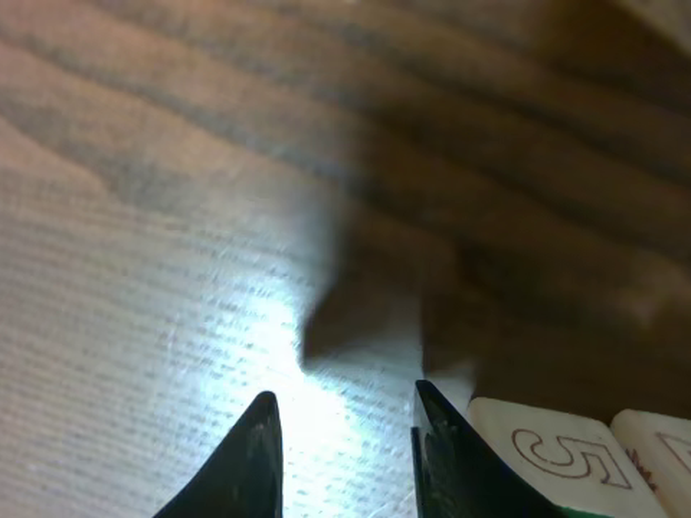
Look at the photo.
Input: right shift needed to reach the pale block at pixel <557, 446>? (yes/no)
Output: Yes
